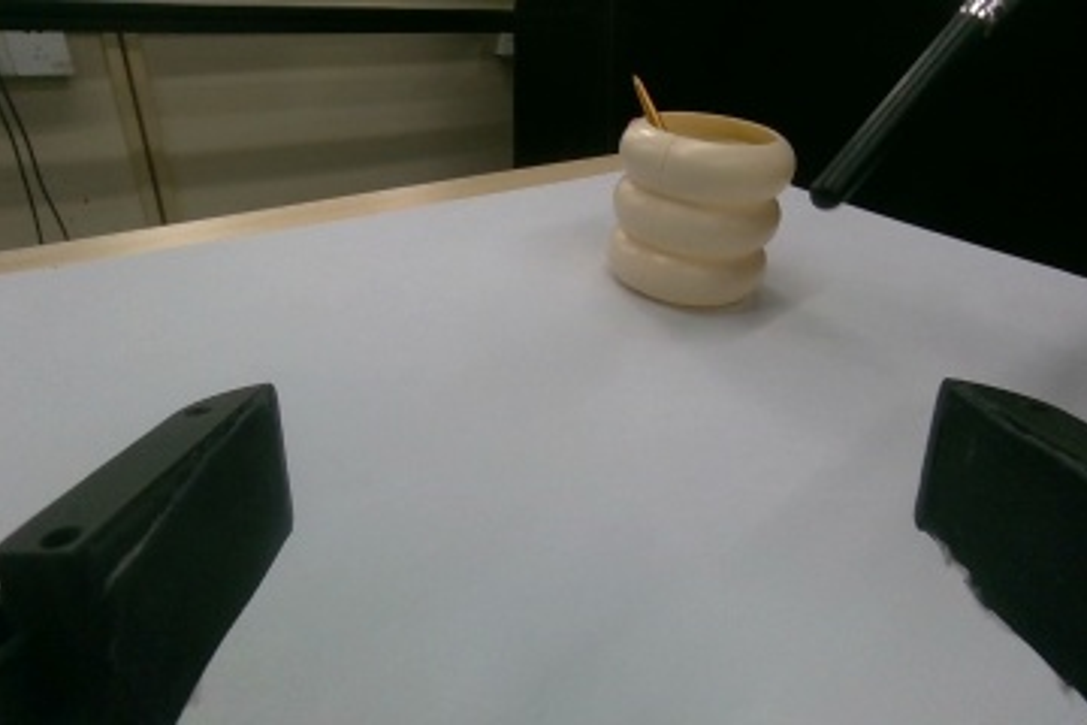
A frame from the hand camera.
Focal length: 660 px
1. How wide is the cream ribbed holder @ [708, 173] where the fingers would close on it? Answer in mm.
98 mm
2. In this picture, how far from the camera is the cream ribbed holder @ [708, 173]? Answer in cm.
35.4 cm
